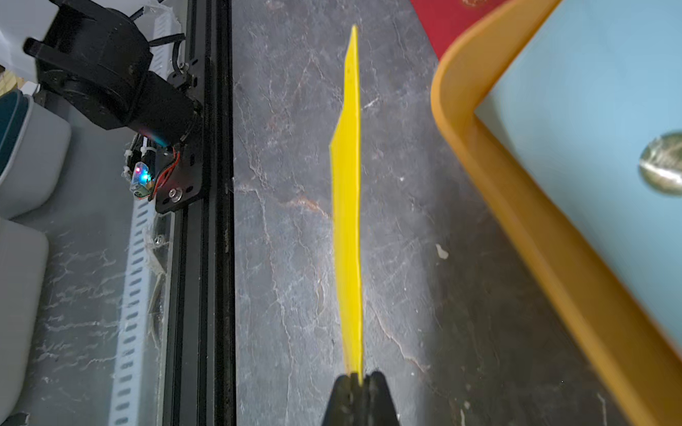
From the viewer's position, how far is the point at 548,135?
0.201 m

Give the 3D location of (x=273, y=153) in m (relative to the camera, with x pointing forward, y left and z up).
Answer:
(0.353, 0.068, 0.057)

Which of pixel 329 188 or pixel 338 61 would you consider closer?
pixel 329 188

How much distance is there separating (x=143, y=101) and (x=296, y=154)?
167 millimetres

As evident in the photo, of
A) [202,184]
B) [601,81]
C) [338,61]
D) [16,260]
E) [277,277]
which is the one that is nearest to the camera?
[601,81]

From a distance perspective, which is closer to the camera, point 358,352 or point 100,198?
point 358,352

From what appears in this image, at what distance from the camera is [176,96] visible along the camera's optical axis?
385mm

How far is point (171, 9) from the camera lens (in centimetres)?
54.8

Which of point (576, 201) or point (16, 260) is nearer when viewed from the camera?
point (576, 201)

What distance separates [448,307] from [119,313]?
0.344 metres

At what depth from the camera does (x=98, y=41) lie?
29.6 cm

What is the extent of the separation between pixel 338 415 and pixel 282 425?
0.217m

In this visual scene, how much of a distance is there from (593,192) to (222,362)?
0.307 m

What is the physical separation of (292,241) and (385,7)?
239mm

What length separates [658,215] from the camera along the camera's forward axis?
0.163 metres

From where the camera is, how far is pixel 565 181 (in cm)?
19.5

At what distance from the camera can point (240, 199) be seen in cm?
35.4

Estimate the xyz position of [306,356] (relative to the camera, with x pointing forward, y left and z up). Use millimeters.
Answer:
(270, 26, -101)

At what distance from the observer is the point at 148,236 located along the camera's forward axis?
1.290 ft

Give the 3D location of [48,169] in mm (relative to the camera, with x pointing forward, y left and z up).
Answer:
(525, 426, 61)

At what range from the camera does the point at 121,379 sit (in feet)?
1.154

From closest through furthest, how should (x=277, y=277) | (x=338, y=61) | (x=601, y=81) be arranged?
(x=601, y=81)
(x=277, y=277)
(x=338, y=61)
